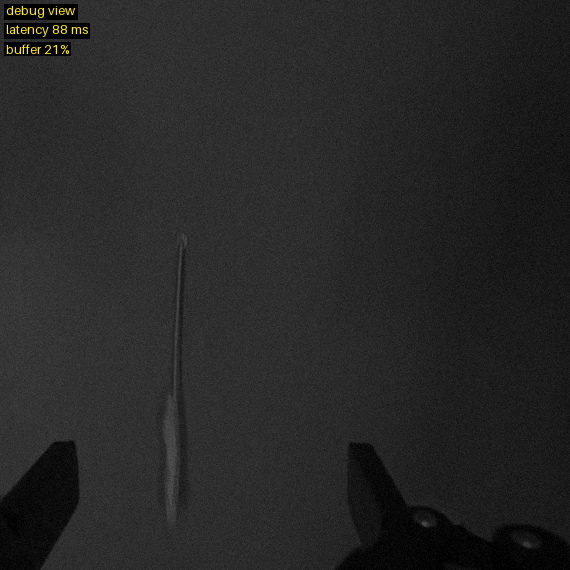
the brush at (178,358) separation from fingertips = 16 cm.
